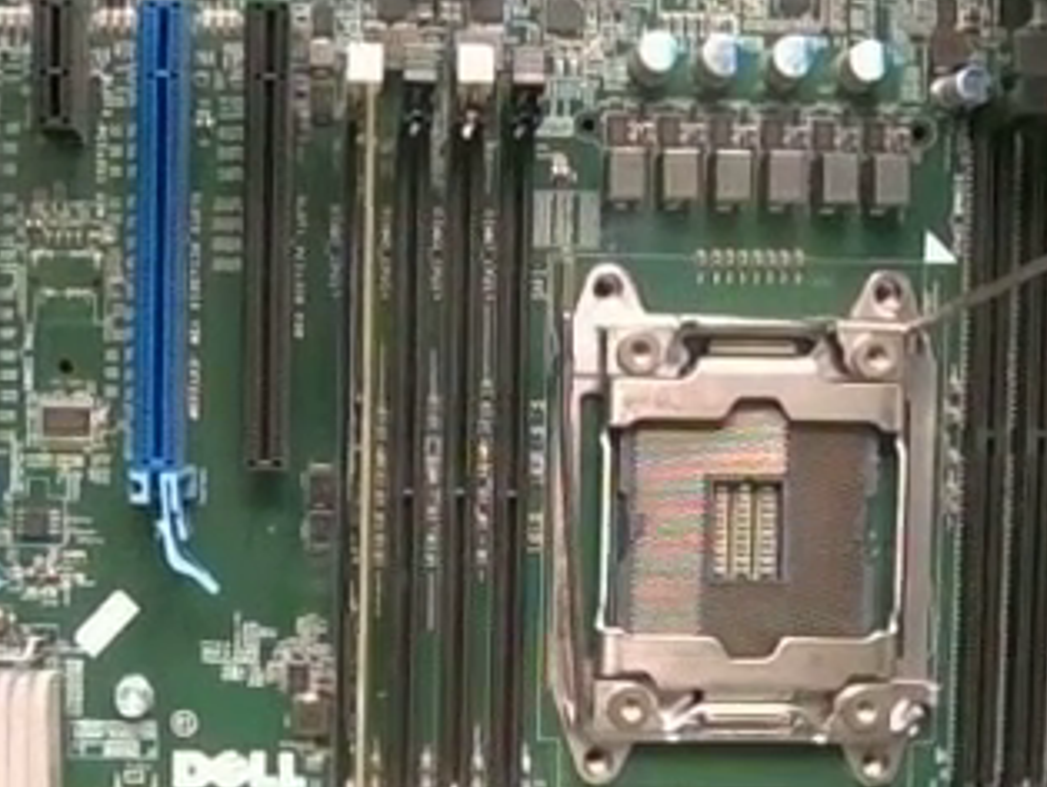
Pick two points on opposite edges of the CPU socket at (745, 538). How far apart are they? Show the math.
Real span ≈ 8.4 cm
Edge pixels: (745, 321), (745, 741)
Span in the image = 741 - 321 = 420 px
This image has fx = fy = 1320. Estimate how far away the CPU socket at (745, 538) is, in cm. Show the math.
Distance = focal length * real span / span in the image = 1320 * 8.4 / 420 = 26.4 cm
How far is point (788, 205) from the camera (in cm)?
25.8
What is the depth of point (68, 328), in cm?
26.2
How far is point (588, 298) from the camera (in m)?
0.261
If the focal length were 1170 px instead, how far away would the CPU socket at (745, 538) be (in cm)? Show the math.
Distance = focal length * real span / span in the image = 1170 * 8.4 / 420 = 23.4 cm
